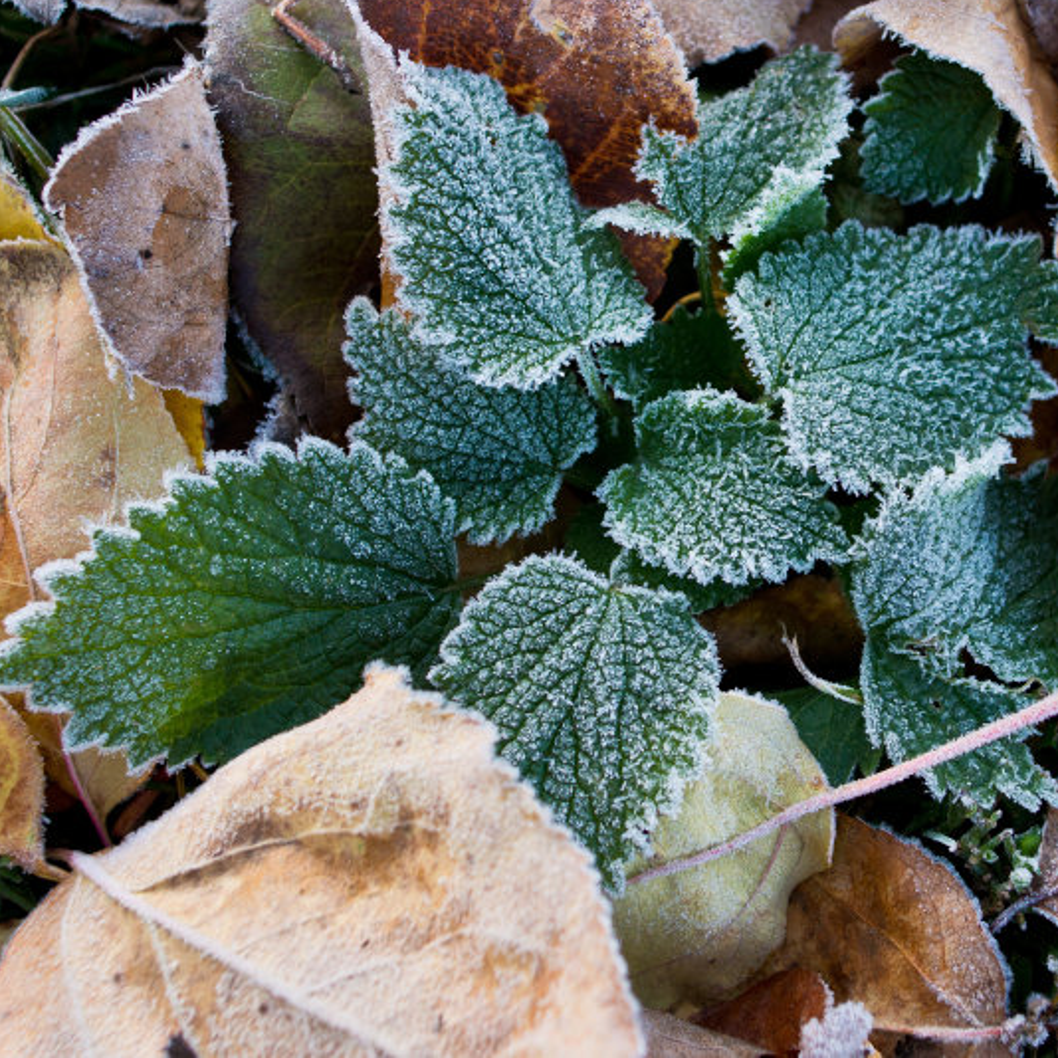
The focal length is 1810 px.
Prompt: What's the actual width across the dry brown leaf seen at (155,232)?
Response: 1.8 cm

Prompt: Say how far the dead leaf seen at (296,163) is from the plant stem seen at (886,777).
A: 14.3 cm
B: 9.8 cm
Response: B

